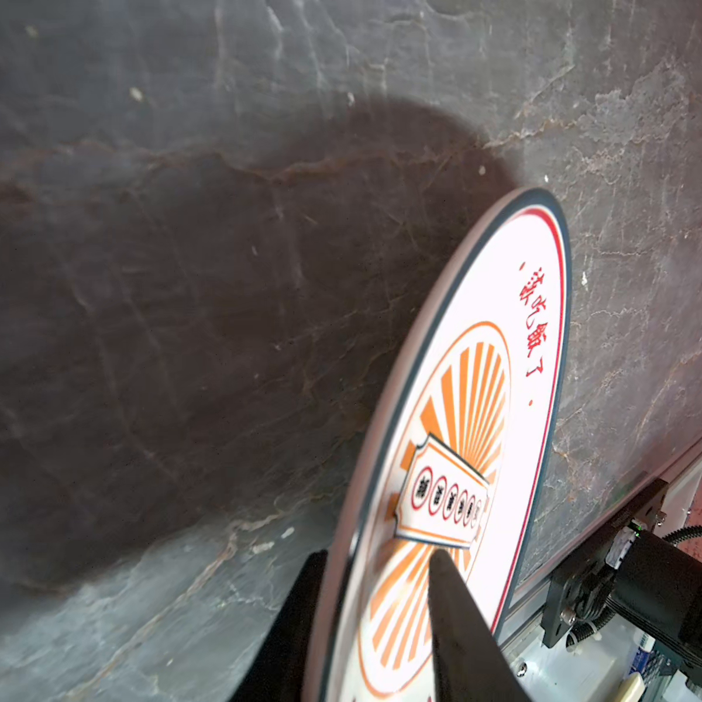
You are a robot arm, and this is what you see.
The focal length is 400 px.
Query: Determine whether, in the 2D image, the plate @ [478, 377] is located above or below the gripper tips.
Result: Above.
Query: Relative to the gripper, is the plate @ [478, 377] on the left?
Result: No.
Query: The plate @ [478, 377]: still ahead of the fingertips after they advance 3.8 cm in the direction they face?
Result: Yes.
